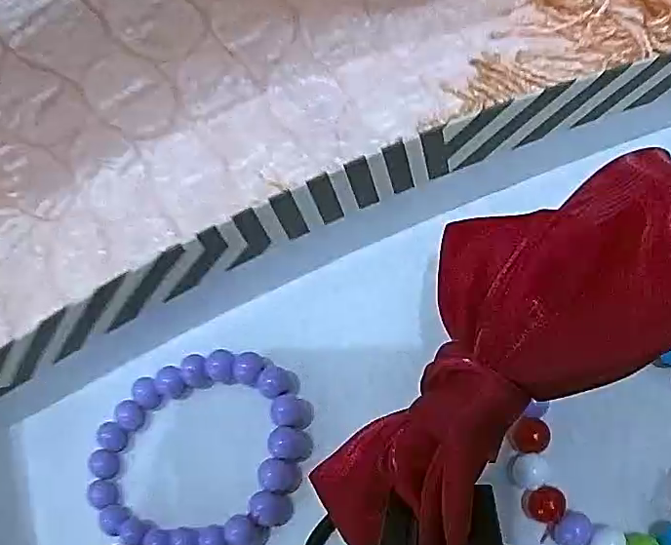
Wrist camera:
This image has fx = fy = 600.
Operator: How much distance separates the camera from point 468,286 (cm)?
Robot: ~11.2cm.
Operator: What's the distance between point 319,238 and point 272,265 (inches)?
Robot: ~0.6in.
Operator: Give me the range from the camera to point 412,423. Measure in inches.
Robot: ~4.5in.
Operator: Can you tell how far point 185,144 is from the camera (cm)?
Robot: ~23.3cm.
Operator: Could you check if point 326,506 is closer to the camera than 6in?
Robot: Yes.
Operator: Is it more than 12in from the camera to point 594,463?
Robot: No.
